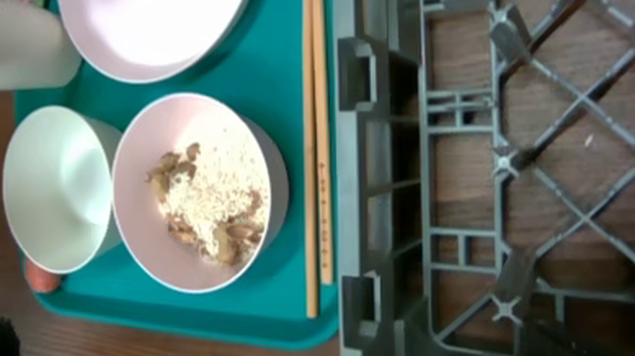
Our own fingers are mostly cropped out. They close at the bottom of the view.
Measured against the claw, the white bowl @ (62, 147) lies left.
Depth-wise, along the approach, the white bowl @ (62, 147) lies in front of the fingers by 306 millimetres.
The depth of the pale pink bowl @ (170, 263) is 344 millimetres.
The lateral move that lines the hand up with the pale pink bowl @ (170, 263) is 66 millimetres to the left.
